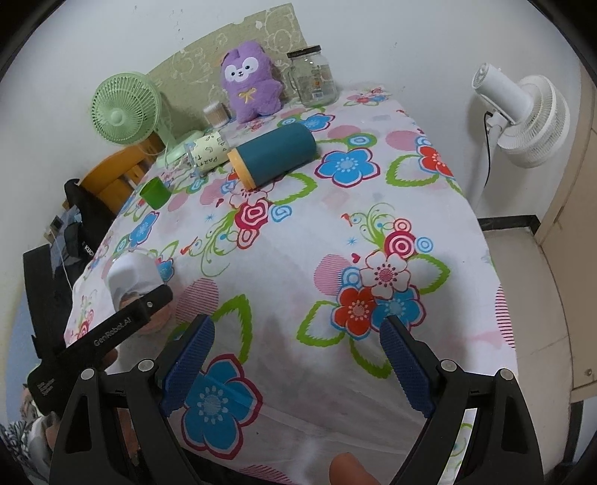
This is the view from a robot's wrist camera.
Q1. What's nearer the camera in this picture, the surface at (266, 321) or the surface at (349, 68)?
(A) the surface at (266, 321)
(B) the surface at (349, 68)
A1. A

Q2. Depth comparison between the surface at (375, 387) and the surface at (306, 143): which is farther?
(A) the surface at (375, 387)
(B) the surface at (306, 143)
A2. B

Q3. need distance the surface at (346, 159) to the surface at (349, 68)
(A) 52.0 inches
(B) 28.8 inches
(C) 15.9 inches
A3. C

